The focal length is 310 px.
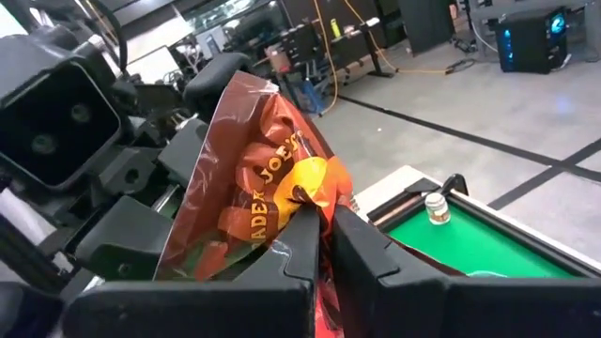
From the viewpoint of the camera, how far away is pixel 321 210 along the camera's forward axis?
0.095m

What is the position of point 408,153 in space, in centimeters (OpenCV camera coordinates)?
(90.0, -10.6, 250.9)

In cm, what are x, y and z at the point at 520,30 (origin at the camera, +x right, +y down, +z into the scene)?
(201.6, -123.1, 274.1)

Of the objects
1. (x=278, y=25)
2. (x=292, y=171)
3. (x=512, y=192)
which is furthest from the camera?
(x=278, y=25)

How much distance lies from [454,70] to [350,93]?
1.484m

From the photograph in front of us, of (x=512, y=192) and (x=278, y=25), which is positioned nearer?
(x=512, y=192)

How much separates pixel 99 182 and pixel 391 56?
5761 millimetres

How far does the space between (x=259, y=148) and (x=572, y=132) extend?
252.4 centimetres

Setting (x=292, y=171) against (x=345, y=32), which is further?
(x=345, y=32)

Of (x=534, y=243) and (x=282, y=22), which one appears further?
(x=282, y=22)

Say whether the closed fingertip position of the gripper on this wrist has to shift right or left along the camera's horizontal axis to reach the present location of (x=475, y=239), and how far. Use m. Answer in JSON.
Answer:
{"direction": "right", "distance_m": 0.321}

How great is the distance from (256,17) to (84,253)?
464.6cm

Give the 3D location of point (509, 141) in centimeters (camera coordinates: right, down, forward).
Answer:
(146.6, -17.4, 210.5)

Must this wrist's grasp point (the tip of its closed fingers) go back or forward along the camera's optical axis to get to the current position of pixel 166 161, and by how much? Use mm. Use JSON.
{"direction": "forward", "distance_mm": 39}

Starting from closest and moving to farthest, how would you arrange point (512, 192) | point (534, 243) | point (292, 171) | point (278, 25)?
1. point (292, 171)
2. point (534, 243)
3. point (512, 192)
4. point (278, 25)

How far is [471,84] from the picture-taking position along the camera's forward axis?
123.14 inches

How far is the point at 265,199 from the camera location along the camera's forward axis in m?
0.106

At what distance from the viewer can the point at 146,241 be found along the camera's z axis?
0.118 meters

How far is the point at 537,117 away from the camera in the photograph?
86.37 inches

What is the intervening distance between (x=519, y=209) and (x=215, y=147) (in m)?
1.922

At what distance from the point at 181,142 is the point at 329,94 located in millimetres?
4848

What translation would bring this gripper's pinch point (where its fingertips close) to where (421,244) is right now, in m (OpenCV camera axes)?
(0.237, 0.139, 0.506)

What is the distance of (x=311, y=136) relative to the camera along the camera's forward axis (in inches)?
4.18

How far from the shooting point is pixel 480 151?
83.84 inches

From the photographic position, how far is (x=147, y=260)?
117 mm

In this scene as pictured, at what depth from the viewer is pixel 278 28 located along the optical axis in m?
4.317

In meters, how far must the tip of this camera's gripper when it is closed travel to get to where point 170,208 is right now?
0.079
